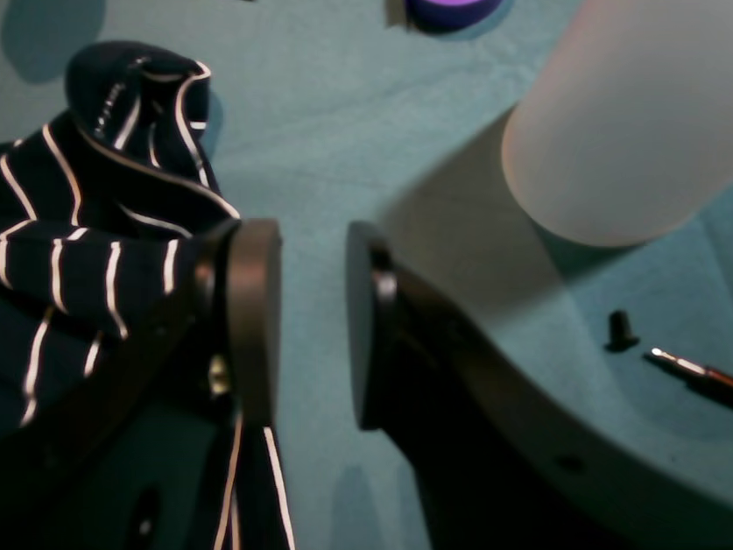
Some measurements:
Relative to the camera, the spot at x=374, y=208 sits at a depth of 22 centimetres.
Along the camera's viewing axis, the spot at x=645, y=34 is 12 centimetres out.
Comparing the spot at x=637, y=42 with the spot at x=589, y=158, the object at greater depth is the spot at x=589, y=158.
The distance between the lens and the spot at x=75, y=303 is 17 centimetres.
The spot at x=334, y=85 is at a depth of 23 centimetres.
